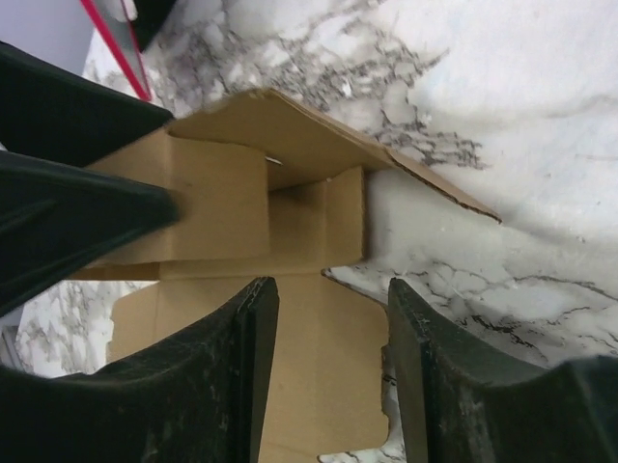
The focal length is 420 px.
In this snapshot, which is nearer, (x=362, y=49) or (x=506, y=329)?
(x=506, y=329)

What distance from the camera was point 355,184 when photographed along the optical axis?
195 millimetres

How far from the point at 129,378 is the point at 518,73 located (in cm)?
16.6

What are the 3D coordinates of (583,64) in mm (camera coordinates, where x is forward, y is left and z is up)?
(141, -98, 60)

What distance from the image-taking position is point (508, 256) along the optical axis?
0.496ft

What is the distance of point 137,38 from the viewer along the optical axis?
402mm

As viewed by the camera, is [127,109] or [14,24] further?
[14,24]

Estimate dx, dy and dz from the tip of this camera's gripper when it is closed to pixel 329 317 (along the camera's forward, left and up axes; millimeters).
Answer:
(59, -2, -23)

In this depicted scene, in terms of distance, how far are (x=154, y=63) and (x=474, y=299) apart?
0.365 m

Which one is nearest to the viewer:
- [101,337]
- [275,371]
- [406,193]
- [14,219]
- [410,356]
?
[410,356]

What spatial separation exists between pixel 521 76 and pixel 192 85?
261mm

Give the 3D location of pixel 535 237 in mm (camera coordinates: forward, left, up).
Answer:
(145, -82, -2)

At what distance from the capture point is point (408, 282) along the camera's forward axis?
0.180 meters

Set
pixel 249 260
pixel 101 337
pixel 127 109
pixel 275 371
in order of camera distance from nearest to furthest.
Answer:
1. pixel 127 109
2. pixel 275 371
3. pixel 249 260
4. pixel 101 337

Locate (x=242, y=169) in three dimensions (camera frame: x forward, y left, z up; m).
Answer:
(0.173, 0.026, 0.025)

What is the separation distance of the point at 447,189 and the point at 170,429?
136mm

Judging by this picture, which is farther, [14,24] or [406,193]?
[14,24]

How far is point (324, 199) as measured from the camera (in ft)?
0.721

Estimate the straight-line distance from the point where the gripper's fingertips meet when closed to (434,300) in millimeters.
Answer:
50

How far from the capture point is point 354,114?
216mm

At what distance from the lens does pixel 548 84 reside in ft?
0.487

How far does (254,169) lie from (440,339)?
0.114m

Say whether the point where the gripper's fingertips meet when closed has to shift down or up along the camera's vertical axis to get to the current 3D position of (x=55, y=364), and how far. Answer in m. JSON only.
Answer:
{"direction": "down", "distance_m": 0.126}

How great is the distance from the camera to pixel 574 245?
0.446 feet

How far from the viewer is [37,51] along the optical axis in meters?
0.553

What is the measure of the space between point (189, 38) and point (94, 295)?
0.259 metres

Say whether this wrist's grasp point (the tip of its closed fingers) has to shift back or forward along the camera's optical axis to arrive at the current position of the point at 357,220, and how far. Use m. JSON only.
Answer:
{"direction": "forward", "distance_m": 0.041}
